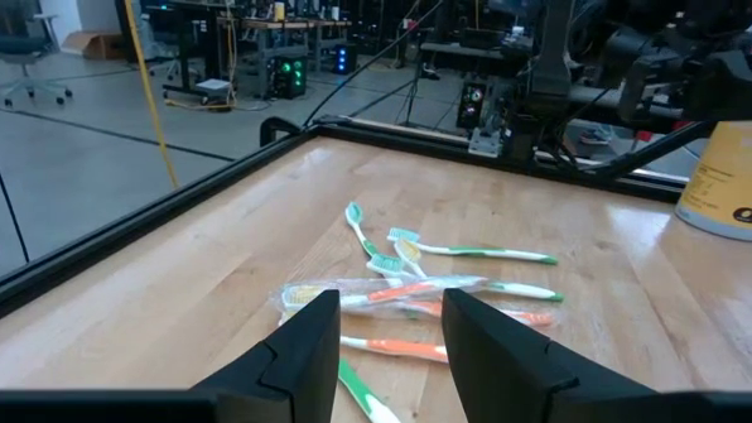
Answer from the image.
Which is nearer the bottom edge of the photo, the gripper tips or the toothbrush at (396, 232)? The gripper tips.
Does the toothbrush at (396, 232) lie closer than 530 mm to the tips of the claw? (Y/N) Y.
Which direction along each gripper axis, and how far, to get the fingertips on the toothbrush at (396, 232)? Right 37 mm, down 93 mm, forward 311 mm.
